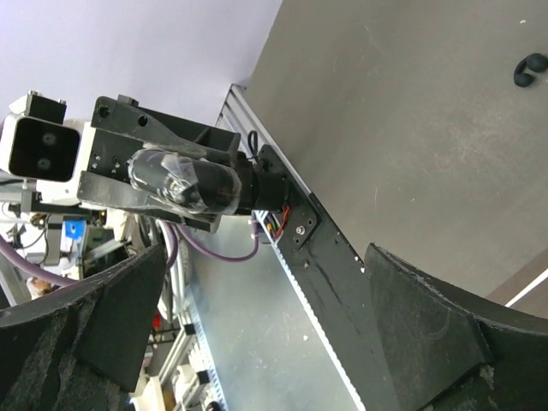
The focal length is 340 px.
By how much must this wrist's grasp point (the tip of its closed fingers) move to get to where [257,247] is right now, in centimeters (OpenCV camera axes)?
(-2.5, 4.6, 42.9)

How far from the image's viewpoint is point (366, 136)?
1.401ft

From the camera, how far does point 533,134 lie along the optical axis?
11.04 inches

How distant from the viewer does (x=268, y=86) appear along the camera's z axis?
615mm

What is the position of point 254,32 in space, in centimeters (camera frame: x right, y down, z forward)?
(-3.8, -35.1, 66.8)

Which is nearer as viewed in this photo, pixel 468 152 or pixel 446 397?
pixel 446 397

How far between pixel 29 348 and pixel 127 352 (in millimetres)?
49

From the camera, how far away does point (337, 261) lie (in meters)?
0.453

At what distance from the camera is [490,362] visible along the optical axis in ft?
0.217

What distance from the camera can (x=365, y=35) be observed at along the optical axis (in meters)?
0.434

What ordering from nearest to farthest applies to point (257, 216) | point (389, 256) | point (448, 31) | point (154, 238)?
1. point (389, 256)
2. point (448, 31)
3. point (257, 216)
4. point (154, 238)

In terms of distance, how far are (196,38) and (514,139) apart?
0.559 metres

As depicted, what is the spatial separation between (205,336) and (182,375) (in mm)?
145

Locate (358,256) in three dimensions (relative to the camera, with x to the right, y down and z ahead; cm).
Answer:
(10.8, 6.2, 42.9)

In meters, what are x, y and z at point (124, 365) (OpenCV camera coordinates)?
(-0.048, 0.050, 0.107)

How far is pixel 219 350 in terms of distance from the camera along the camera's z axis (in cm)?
71.6

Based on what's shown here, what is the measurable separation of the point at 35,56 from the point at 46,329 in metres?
0.653

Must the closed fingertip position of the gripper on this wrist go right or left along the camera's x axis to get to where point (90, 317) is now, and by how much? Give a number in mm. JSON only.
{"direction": "left", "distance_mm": 44}

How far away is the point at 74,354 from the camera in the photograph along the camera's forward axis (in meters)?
0.079

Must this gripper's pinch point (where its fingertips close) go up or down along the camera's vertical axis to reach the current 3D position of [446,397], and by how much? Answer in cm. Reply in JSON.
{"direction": "down", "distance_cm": 2.7}

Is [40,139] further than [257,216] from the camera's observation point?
No

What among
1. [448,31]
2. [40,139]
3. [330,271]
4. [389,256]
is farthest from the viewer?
[330,271]

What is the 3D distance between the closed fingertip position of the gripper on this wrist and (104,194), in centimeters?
13.6

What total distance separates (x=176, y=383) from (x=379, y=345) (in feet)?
2.237

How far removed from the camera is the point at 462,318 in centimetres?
7.6

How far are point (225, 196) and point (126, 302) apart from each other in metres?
0.068

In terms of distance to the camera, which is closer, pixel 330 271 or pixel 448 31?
pixel 448 31
